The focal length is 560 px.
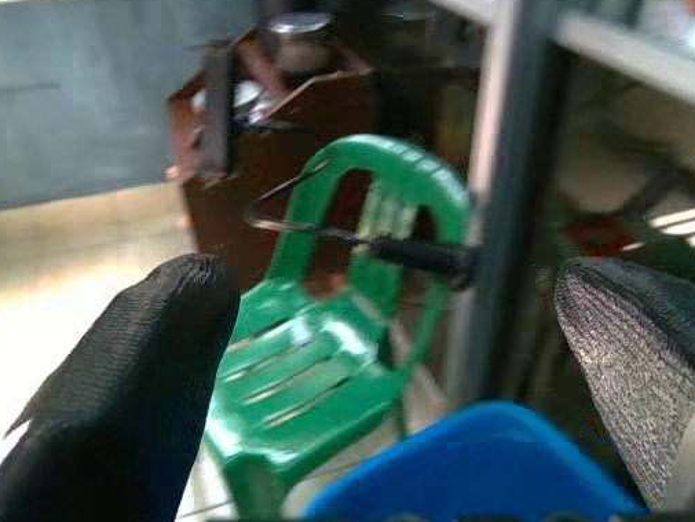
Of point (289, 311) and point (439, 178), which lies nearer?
point (439, 178)

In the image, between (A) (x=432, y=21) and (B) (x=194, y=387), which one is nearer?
(B) (x=194, y=387)

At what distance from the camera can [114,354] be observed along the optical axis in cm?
6.8

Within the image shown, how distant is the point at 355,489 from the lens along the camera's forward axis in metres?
0.51

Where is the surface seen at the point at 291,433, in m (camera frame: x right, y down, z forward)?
(-0.074, 0.223, 0.734)

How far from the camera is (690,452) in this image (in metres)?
0.07

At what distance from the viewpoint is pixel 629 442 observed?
0.08m

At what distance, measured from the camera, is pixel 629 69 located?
528mm

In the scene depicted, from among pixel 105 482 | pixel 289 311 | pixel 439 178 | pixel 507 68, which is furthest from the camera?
pixel 289 311

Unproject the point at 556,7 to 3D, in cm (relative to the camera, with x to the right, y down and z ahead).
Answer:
(22.3, -27.0, 58.1)

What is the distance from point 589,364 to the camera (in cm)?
9.1

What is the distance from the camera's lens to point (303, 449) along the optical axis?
715 millimetres

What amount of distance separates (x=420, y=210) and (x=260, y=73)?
0.46 m

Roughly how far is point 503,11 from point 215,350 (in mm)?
657

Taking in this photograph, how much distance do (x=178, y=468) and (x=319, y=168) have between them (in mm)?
775

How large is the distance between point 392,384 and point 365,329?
11.4cm

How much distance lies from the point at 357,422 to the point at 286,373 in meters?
0.13

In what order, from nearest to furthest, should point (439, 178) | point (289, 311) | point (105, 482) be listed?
point (105, 482), point (439, 178), point (289, 311)

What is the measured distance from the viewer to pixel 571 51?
59.3 cm

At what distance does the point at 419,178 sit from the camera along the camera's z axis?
2.588ft

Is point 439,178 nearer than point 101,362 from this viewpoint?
No

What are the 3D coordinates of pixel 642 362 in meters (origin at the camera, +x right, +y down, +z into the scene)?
(0.041, 0.014, 0.077)
